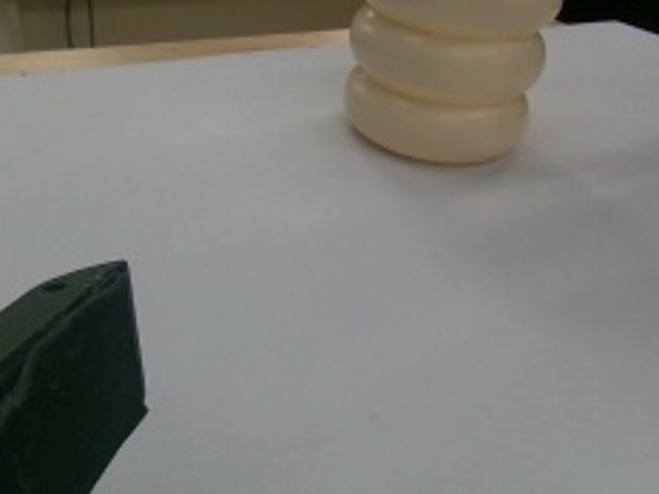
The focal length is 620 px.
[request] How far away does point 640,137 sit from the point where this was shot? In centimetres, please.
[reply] 39.2 centimetres
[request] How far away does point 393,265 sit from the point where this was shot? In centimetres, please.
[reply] 24.8 centimetres
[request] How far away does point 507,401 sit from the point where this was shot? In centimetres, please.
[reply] 19.0 centimetres
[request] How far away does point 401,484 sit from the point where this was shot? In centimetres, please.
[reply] 16.4 centimetres
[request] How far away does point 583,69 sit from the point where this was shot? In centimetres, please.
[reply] 50.1 centimetres
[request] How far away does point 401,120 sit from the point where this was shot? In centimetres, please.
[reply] 31.3 centimetres
